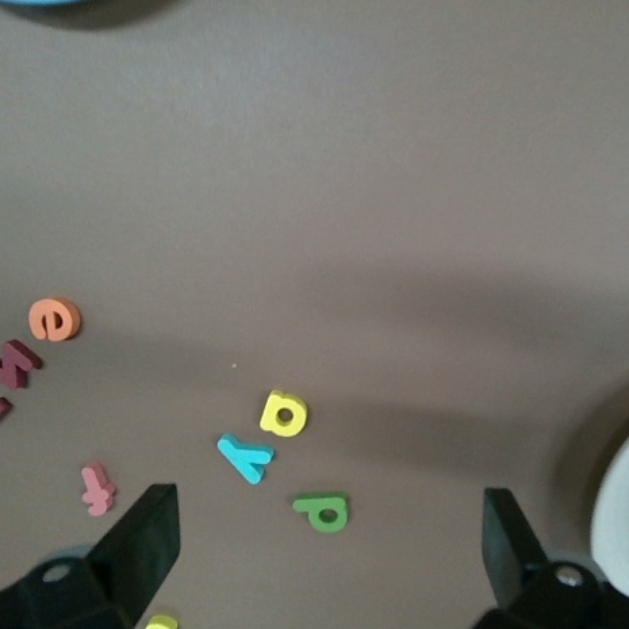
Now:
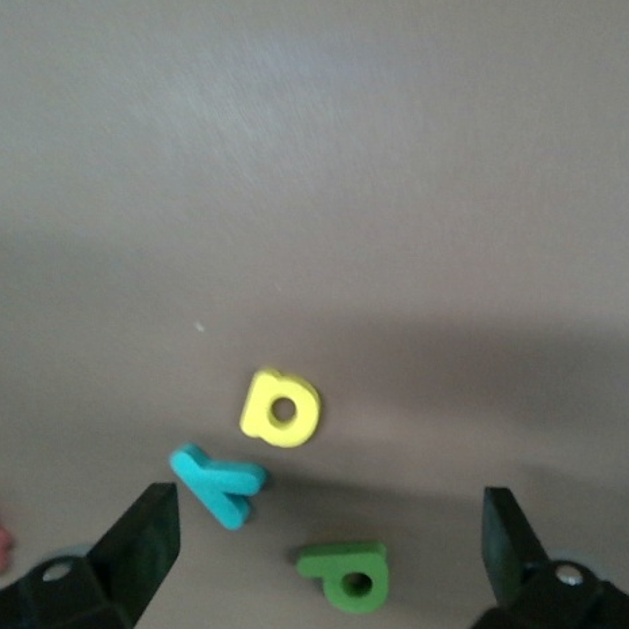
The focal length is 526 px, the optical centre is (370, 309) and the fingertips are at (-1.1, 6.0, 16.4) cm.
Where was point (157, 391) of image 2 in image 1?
[208, 403]
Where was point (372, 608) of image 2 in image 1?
[338, 528]
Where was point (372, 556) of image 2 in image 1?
[338, 499]
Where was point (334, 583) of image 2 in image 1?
[315, 515]
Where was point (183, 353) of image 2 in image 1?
[224, 381]
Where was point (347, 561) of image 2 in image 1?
[323, 502]
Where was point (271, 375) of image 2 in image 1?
[277, 395]
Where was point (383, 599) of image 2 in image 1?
[344, 524]
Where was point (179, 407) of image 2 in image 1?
[222, 412]
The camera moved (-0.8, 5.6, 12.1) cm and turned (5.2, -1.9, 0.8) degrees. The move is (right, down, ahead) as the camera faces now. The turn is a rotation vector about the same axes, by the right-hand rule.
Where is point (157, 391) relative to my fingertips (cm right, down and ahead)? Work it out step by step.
Match in image 1: (208, 403)
Lens distortion: small
Without the rotation = (208, 403) rotated by (-5.2, 1.9, -0.8) degrees = (225, 454)
Shift in x = 225 - 157 = 68 px
Pixels from centre = 225 - 370 = -145 px
Depth = (focal length * move right - pixels from centre * move ahead) / shift = (526 * (-0.8) - (-145) * 12.1) / 68 = (-420.8 - (-1754.5)) / 68 = 1333.7 / 68 = 19.6 cm
Right of the camera = (x - centre x) * depth / focal length = (157 - 370) * 19.6 / 526 = -7.9 cm
Down from the camera = (y - centre y) * depth / focal length = (391 - 309) * 19.6 / 526 = 3.1 cm
Offset = (right, down, depth) - fingertips = (-7.9, 3.1, 19.6) - (-1.1, 6.0, 16.4) = (-6.8, -2.9, 3.2) cm
Between the fingers? no
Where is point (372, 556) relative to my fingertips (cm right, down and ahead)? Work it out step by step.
Match in image 1: (338, 499)
Lens distortion: small
Without the rotation = (338, 499) rotated by (-5.2, 1.9, -0.8) degrees = (358, 555)
Shift in x = 358 - 372 = -14 px
Pixels from centre = 358 - 370 = -12 px
Depth = (focal length * move right - pixels from centre * move ahead) / shift = (526 * (-0.8) - (-12) * 12.1) / (-14) = (-420.8 - (-145.2)) / (-14) = -275.6 / (-14) = 19.7 cm
Right of the camera ~ 0.1 cm
Down from the camera ~ 9.4 cm
Offset = (right, down, depth) - fingertips = (0.1, 9.4, 19.7) - (-1.1, 6.0, 16.4) = (1.2, 3.4, 3.3) cm
Between the fingers? no
